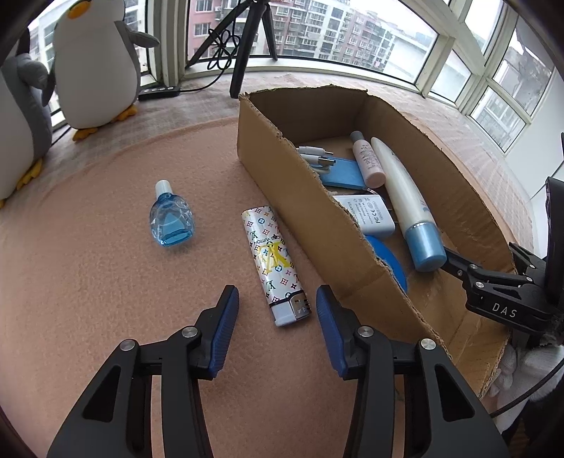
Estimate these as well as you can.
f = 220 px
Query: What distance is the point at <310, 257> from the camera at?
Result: 14.2 centimeters, roughly.
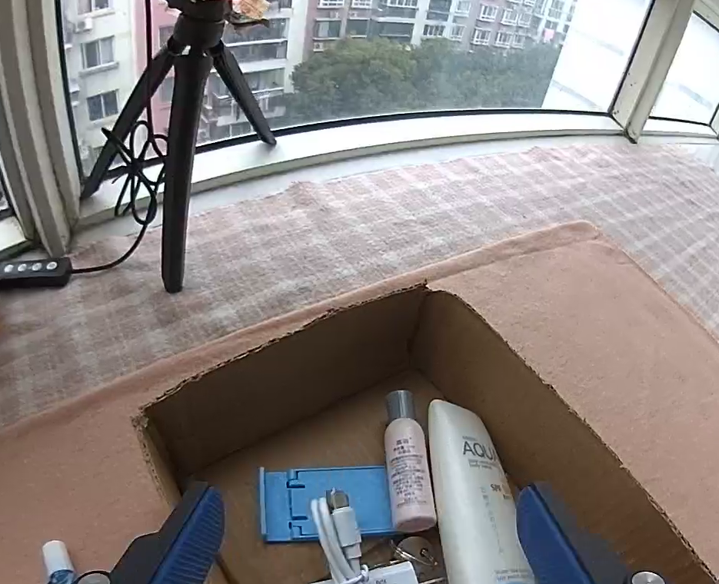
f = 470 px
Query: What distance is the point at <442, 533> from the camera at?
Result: 18.2 centimeters, roughly.
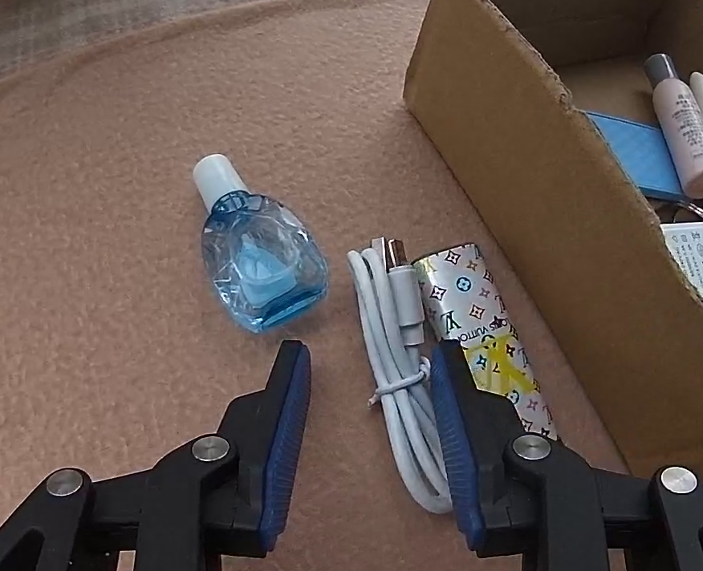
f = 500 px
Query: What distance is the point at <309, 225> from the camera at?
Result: 15.0 centimeters, roughly.
